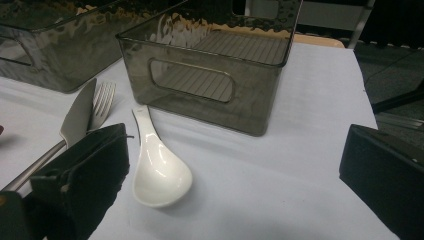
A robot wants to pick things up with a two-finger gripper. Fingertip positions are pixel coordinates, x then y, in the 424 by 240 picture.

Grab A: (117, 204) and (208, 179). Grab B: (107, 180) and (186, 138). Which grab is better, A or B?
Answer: A

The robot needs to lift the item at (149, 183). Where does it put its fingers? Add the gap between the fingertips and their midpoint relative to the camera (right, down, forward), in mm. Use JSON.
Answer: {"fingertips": [[108, 196], [207, 161]], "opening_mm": 80, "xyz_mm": [-40, 46, 172]}

